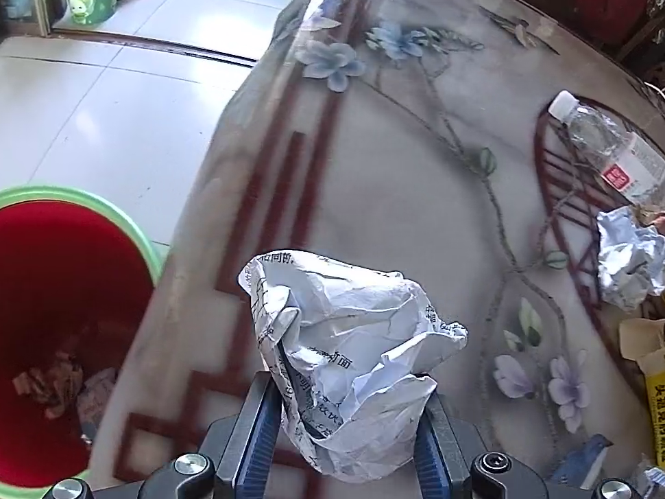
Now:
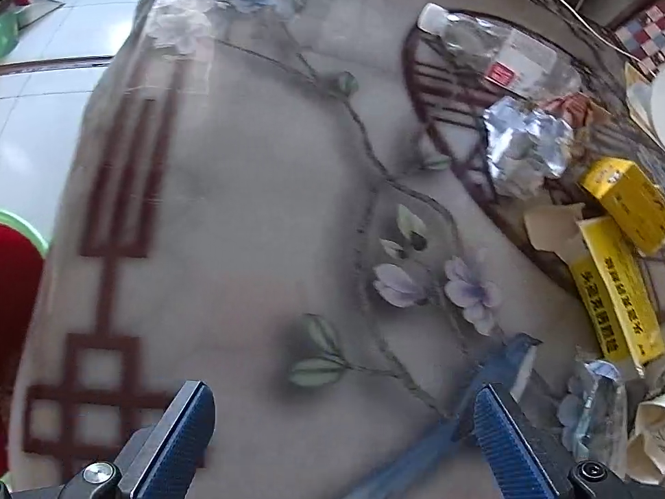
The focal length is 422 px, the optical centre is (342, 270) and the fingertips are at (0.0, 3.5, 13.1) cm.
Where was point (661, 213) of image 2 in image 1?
out of view
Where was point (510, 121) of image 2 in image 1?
[623, 230]
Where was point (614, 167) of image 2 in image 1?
out of view
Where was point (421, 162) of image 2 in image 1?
[545, 257]
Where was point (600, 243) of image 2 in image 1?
out of view
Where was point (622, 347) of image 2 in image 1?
out of view
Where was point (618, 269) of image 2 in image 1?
out of view
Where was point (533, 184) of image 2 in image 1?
[637, 300]
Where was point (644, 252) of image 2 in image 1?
out of view
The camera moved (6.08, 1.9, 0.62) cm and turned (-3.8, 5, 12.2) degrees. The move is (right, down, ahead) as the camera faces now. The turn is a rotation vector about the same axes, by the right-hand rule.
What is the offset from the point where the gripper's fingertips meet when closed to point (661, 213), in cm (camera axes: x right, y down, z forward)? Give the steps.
In image 1: out of view, so can't triangulate
Depth ~ 21.9 cm
Right of the camera ~ 21.2 cm
Down from the camera ~ -3.8 cm
From the fingertips = (right, down, depth) - fingertips = (21.2, -3.8, 21.9) - (0.0, 3.5, 13.1) = (21.2, -7.3, 8.8) cm
Between the fingers? no
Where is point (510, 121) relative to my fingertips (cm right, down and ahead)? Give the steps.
In image 1: (623, 230)
Lens distortion: too large to triangulate
Depth ~ 30.4 cm
Right of the camera ~ 13.5 cm
Down from the camera ~ -12.0 cm
From the fingertips = (right, down, depth) - fingertips = (13.5, -12.0, 30.4) - (0.0, 3.5, 13.1) = (13.5, -15.5, 17.3) cm
Between the fingers? no
